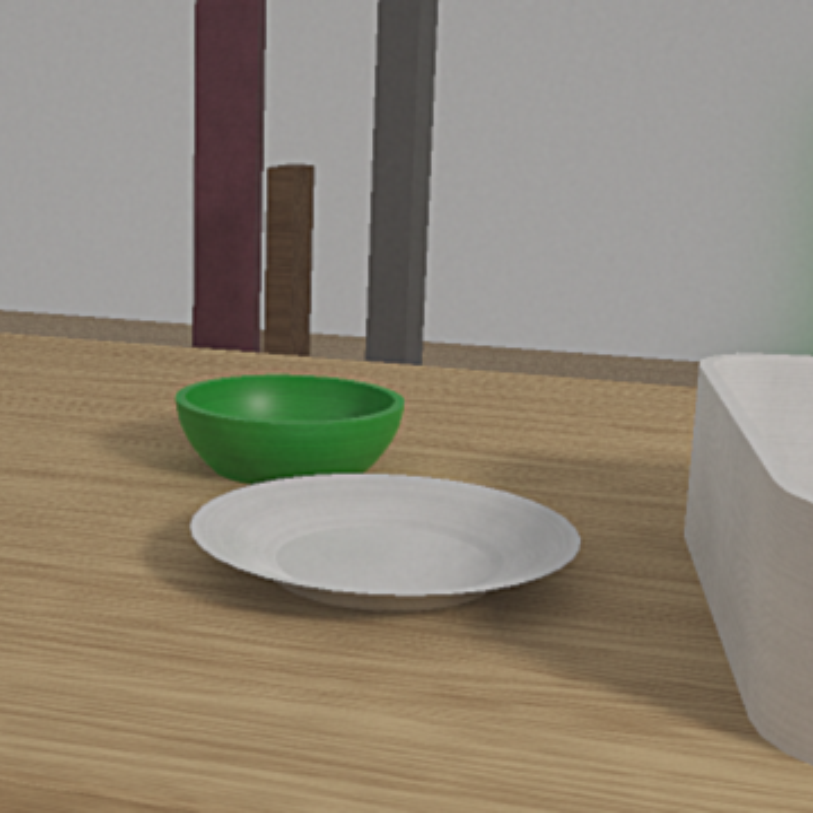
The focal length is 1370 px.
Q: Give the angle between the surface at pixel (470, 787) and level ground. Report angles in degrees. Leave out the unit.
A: 0
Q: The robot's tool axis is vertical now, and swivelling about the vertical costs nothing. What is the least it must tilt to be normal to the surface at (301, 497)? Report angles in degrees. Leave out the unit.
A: 22
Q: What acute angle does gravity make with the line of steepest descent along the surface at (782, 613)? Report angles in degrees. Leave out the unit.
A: 0
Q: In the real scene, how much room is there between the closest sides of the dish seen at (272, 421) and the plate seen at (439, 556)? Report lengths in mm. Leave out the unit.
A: 25
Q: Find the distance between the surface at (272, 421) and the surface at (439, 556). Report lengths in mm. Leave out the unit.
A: 121
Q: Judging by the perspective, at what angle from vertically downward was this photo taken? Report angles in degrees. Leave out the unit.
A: 77
